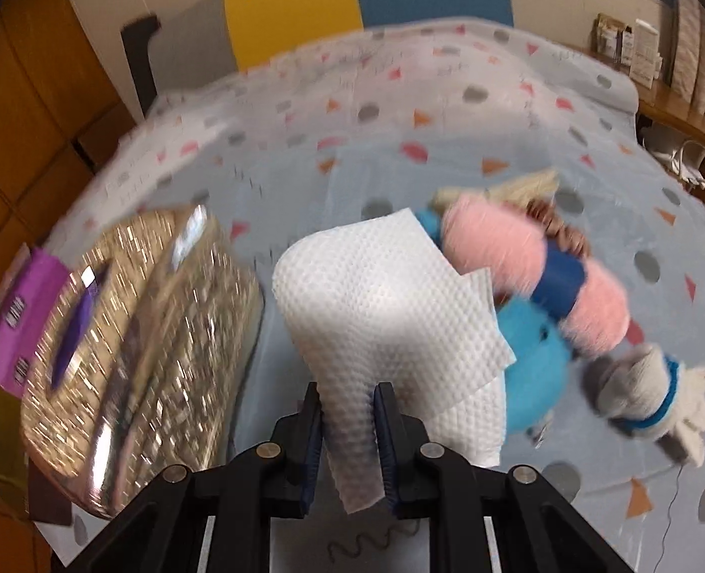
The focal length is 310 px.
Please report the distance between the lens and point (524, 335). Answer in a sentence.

I'd estimate 0.114 m.

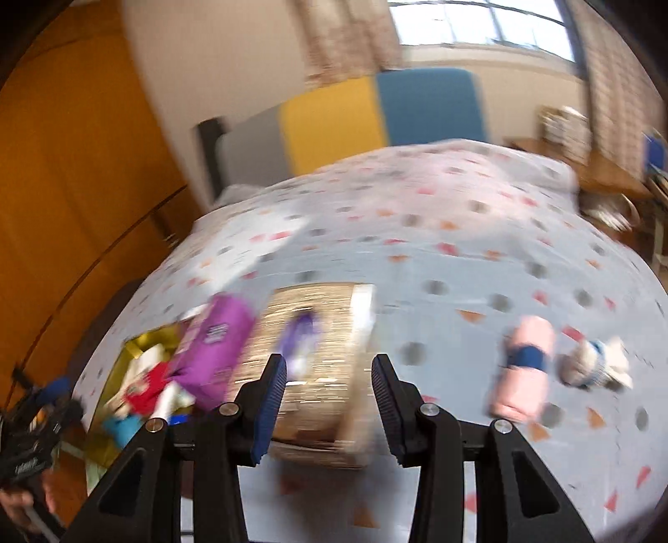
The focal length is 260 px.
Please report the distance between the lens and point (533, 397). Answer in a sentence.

I'd estimate 0.169 m.

